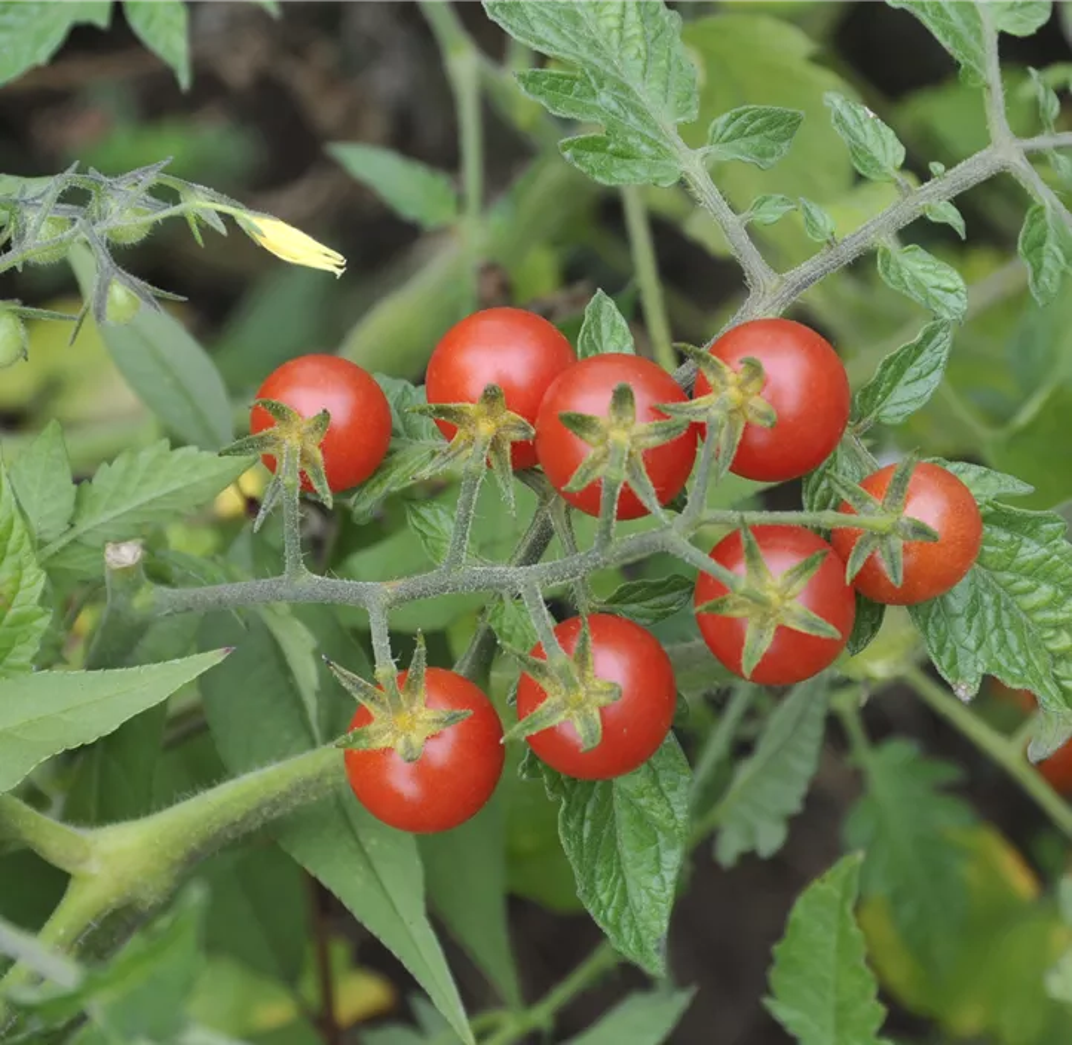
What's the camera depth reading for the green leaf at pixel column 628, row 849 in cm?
28.4 centimetres
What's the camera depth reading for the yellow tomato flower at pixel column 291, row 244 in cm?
27.8 centimetres
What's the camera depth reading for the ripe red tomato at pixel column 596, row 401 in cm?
26.0 centimetres
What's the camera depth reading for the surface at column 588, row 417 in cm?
25.2 centimetres
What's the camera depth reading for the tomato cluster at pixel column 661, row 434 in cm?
25.4 centimetres
